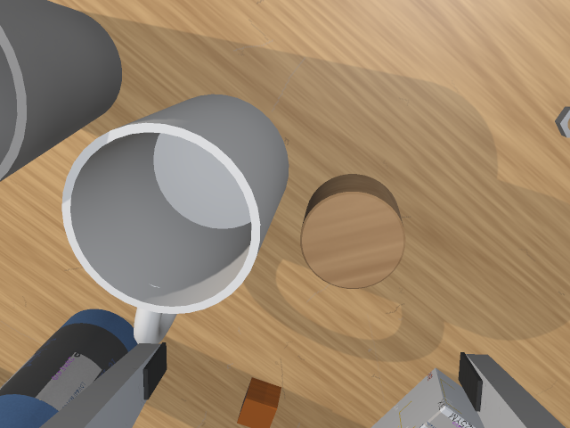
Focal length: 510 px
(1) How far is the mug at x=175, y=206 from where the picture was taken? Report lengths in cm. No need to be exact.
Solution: 26 cm, roughly.
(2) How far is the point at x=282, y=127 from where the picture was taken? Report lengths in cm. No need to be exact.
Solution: 24 cm, roughly.
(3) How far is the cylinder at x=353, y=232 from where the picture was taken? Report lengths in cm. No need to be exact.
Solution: 22 cm, roughly.
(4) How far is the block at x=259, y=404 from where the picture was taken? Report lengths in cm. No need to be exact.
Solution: 28 cm, roughly.
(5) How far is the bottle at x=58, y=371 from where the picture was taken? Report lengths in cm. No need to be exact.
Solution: 24 cm, roughly.
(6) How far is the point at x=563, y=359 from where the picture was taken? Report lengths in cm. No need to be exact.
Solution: 27 cm, roughly.
